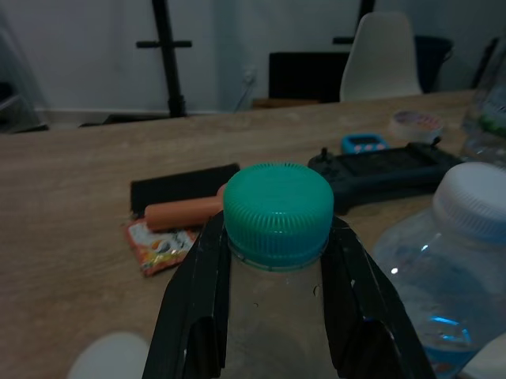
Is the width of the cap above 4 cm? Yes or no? No.
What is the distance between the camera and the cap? It's roughly 7.4 cm from the lens.
